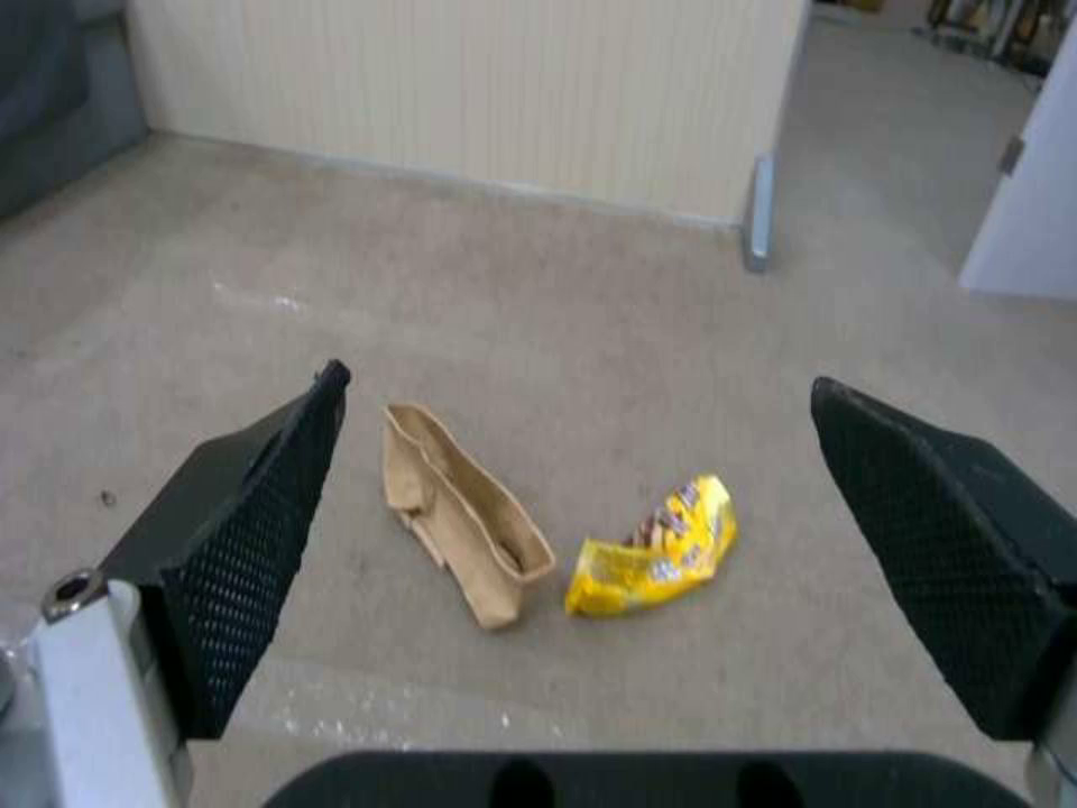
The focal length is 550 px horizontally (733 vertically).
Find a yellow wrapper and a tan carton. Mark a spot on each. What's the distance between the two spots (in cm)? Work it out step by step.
Yellow wrapper: at (655, 550), depth ≈ 51.0 cm
Tan carton: at (467, 528), depth ≈ 49.8 cm
Difference across the image ≈ 17.3 cm
Depth difference = 51.0 − 49.8 = 1.2 cm
Straight-line distance = √(difference across the image² + depth difference²) = √(17.3² + 1.2²) = 17.3 cm
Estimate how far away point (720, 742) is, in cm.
44.4
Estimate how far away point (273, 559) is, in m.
0.094
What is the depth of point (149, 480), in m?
0.559
